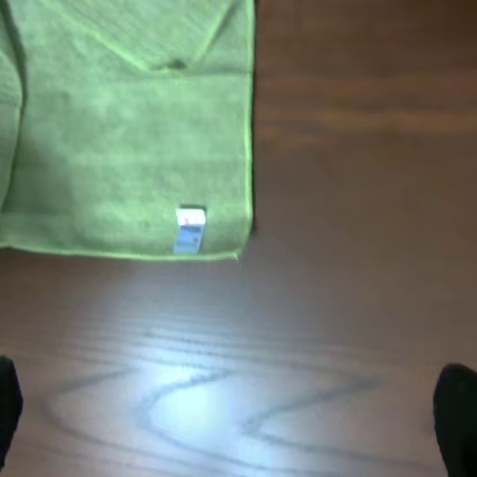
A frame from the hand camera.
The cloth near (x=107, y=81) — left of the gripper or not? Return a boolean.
true
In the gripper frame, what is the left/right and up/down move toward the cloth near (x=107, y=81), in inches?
To center the cloth near (x=107, y=81) on the tool axis, the gripper moves 3.7 in left and 1.6 in up.
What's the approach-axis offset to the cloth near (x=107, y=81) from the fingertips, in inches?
The forward offset of the cloth near (x=107, y=81) from the gripper's fingertips along the gripper's axis is 11.6 in.
